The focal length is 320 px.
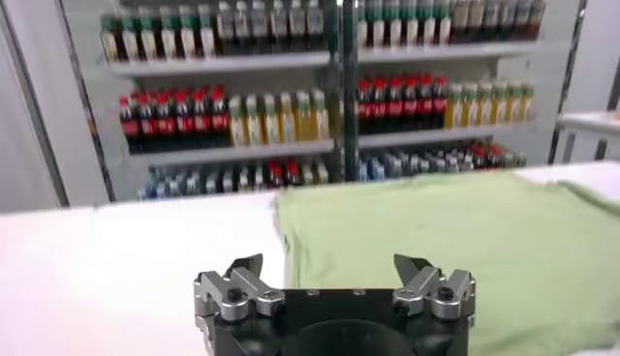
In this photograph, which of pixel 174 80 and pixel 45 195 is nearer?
pixel 174 80

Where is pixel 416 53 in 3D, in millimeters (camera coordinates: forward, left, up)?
(1219, -405, 496)

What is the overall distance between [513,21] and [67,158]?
238.6cm

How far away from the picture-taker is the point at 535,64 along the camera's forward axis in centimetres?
142.9

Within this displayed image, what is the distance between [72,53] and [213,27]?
479 millimetres

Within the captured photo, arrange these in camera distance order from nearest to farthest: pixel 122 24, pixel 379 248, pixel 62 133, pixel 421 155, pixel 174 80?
pixel 379 248
pixel 122 24
pixel 174 80
pixel 421 155
pixel 62 133

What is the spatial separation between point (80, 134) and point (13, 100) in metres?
0.353

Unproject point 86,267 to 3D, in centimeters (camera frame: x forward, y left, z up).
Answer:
(39.2, 27.7, -10.4)

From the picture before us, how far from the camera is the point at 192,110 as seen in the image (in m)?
1.173

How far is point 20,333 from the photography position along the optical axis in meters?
0.306

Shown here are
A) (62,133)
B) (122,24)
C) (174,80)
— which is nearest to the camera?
(122,24)

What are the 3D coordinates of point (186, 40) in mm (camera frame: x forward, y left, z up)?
(1109, 432, 499)

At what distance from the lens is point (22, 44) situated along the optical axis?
64.66 inches

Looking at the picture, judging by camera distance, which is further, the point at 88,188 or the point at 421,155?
the point at 88,188

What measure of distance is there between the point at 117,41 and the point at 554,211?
4.425ft

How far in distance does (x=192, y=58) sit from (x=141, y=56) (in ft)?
0.606

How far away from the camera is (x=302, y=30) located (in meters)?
1.163

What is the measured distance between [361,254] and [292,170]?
993mm

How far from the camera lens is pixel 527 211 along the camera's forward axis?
469 mm

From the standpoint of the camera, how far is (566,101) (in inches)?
52.79

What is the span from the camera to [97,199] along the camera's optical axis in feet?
6.535

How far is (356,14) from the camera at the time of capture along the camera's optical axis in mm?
1122

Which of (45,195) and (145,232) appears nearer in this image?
(145,232)
